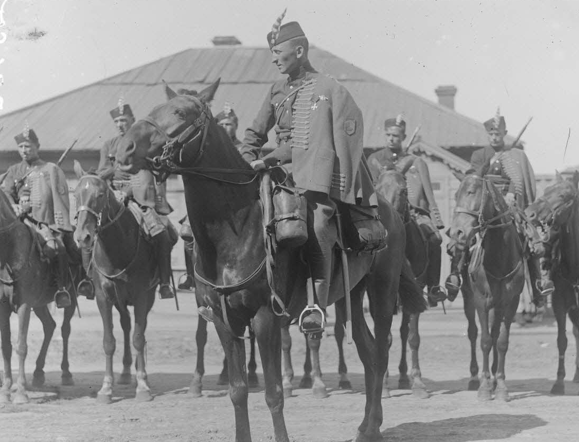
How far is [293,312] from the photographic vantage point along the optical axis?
850cm

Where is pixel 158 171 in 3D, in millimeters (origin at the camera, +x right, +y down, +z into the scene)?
(-1114, -422, 7710)

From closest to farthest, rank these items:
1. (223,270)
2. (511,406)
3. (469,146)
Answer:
(223,270), (511,406), (469,146)

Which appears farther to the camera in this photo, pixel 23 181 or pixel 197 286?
pixel 23 181

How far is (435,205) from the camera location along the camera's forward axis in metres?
13.6

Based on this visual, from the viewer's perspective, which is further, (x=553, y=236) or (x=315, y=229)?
(x=553, y=236)

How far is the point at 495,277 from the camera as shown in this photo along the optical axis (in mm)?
12039

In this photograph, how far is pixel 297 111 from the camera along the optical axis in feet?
28.1

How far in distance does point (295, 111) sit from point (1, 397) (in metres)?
5.63

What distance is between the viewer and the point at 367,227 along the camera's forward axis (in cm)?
877

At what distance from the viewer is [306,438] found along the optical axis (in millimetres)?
9390

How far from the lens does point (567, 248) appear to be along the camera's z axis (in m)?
12.5

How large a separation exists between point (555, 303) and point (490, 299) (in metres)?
1.29

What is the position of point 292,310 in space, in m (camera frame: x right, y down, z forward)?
(0.02, 0.84, 8.48)

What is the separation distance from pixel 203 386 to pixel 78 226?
319 cm

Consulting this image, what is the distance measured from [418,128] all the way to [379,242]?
4866 mm

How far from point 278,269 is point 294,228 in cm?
47

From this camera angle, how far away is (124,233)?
1227 cm

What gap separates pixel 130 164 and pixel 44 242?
534 centimetres

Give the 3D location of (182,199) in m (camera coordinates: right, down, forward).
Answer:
(-2.38, -0.48, 20.23)

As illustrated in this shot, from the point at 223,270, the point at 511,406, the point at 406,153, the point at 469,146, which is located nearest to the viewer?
the point at 223,270

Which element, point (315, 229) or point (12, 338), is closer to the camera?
point (315, 229)

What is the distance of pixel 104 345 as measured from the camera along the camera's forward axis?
12.1m
